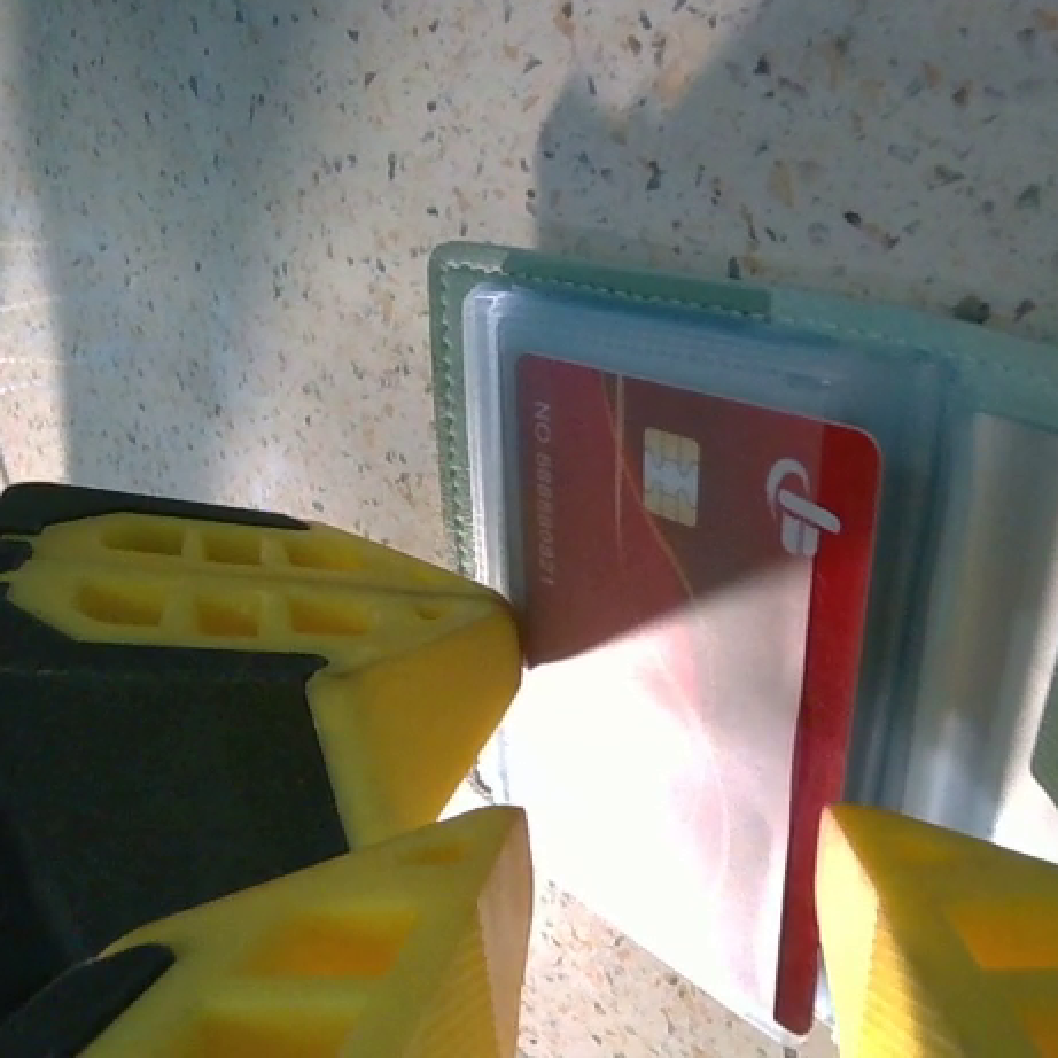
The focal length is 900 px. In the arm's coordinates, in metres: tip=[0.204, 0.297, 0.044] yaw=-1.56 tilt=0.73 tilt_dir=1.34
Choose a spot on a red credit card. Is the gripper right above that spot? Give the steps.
Red credit card: pixel (680, 577)
Going straight down, the gripper lands at: (793, 759)
Error right in the picture ≈ -0.017 m
Error up in the picture ≈ 0.020 m
Picture right, in the arm's axes = (cos(yaw), sin(yaw)) = (cos(-1.56), sin(-1.56)) = (0.011, -1.000)
Picture up, in the arm's axes = (-sin(yaw), cos(yaw)) = (1.000, 0.011)
Move = error right × picture right + error up × picture up = -0.017 × (0.011, -1.000) + 0.020 × (1.000, 0.011) = (0.020, 0.017) m
New position = tip + move = (0.204, 0.297) + (0.020, 0.017) = (0.224, 0.314) m
Distance to move = √(0.020² + 0.017²) = 0.026 m
Lined up (within 0.02 m)? 0.026 ≥ 0.02, so no
